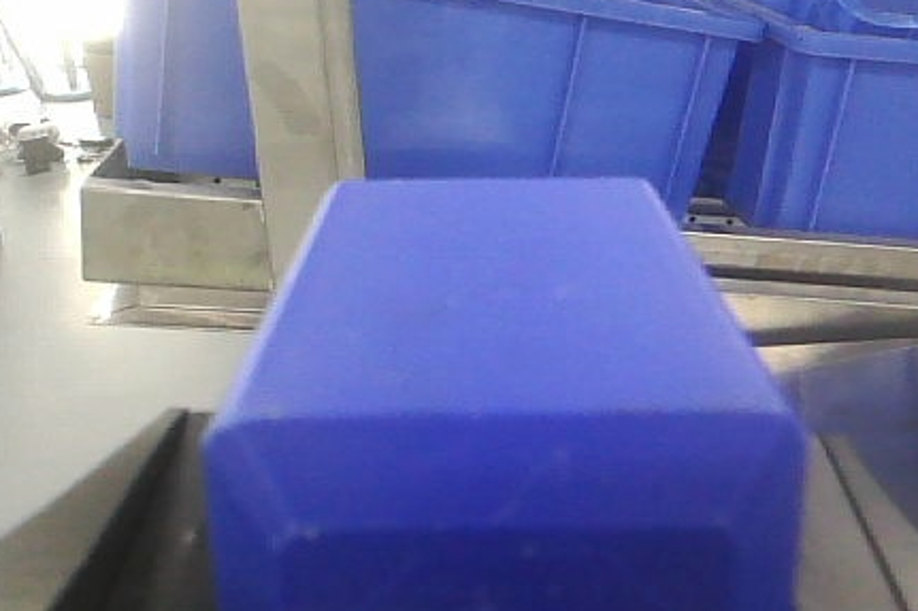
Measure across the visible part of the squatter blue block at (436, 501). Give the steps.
Real size ≈ 4.2 cm
Endpoints: (209, 501), (801, 501)
Size in the image = 801 − 209 = 592 px
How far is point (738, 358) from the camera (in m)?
0.080
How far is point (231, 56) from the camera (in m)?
0.685
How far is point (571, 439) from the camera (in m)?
0.073
